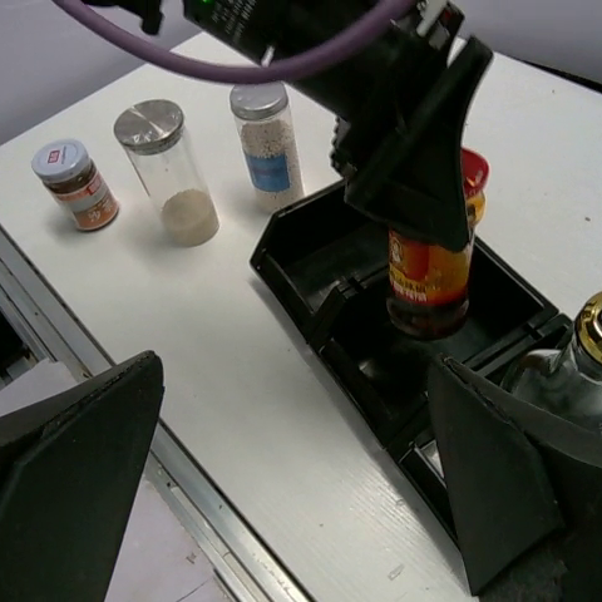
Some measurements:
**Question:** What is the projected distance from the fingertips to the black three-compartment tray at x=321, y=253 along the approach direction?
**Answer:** 32 cm or so.

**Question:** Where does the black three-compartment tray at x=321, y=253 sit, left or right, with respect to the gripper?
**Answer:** My answer: right.

